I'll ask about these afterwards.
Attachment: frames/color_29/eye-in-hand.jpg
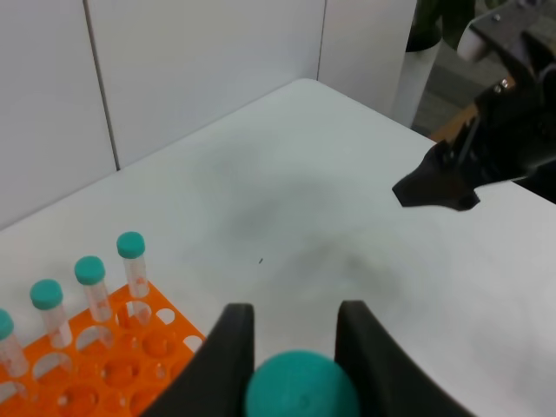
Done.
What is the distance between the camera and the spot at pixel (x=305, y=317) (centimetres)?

Around 51.1 cm.

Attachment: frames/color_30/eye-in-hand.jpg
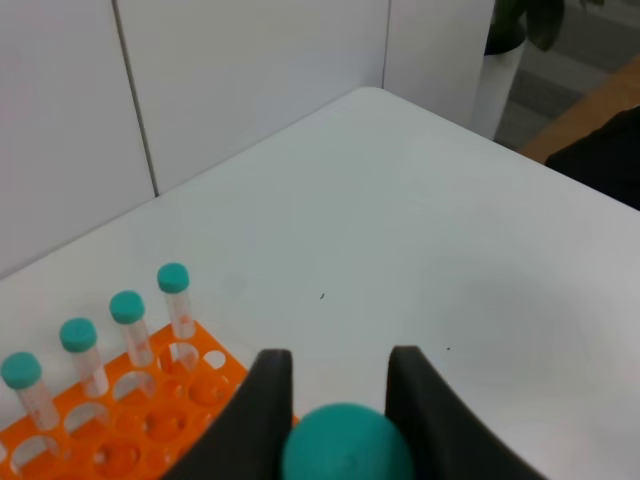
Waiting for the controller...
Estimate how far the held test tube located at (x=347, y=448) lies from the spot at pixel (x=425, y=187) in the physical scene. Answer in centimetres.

Around 61.0 cm.

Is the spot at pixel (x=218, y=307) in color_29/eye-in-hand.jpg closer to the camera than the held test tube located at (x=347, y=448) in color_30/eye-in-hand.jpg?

No.

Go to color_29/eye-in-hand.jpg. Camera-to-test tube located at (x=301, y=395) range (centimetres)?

Around 10.8 cm.

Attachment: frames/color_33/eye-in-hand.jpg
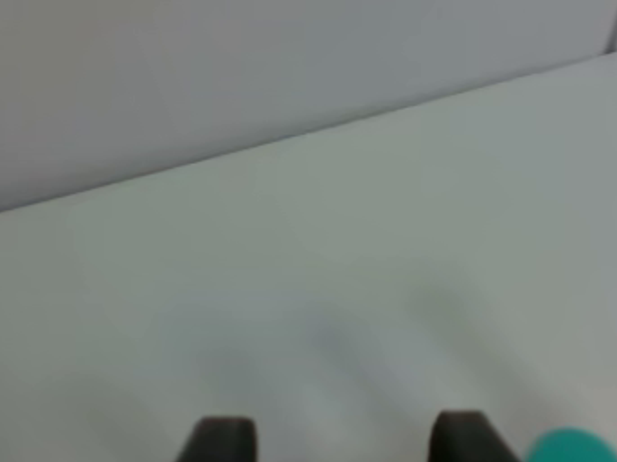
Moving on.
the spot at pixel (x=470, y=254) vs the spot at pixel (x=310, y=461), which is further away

The spot at pixel (x=470, y=254).

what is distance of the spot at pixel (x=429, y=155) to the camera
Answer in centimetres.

Around 42.9 cm.

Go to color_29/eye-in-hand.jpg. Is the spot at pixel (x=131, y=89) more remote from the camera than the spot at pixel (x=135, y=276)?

Yes.

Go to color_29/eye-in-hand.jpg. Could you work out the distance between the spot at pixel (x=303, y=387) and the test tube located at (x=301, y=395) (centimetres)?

Around 0.2 cm.

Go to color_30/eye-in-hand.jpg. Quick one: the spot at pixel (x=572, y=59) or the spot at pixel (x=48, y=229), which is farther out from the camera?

The spot at pixel (x=572, y=59).

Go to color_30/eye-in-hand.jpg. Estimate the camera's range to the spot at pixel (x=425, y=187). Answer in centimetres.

Around 69.3 cm.

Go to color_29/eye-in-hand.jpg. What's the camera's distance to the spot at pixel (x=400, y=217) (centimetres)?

Around 62.9 cm.

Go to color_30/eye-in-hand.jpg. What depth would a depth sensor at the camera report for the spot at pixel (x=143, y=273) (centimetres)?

Around 58.0 cm.

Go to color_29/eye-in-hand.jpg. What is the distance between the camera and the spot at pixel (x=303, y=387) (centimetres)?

Around 10.9 cm.

